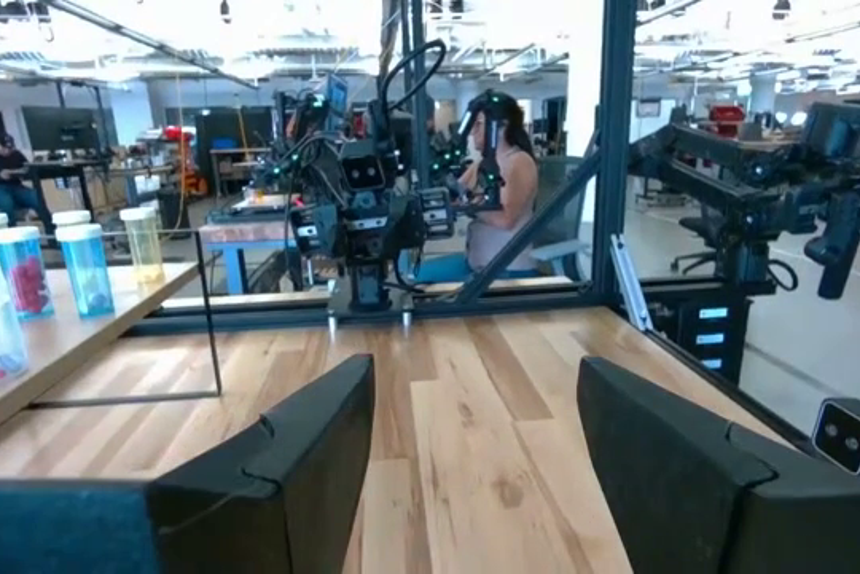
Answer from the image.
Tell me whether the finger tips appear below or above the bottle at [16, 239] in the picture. below
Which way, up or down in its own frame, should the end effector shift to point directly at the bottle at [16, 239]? down
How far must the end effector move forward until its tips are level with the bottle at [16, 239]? 9.6 inches
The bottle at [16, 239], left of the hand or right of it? left
